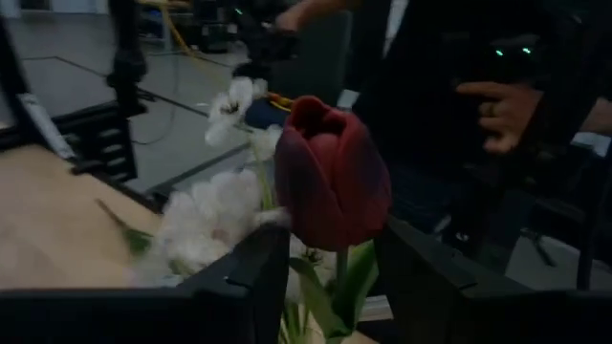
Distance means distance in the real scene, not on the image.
> So how far is pixel (48, 178) from pixel (338, 203)? A rough figure will do.
About 28 inches apart.
> Give the pixel coordinates of a dark maroon tulip. Write not visible for anything that's not in the picture.
(329, 172)
> In three-dimensional space, how far apart are pixel (53, 161) and pixel (318, 201)? A rough figure will do.
Roughly 30 inches in a straight line.
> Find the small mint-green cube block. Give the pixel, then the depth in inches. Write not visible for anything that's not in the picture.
not visible
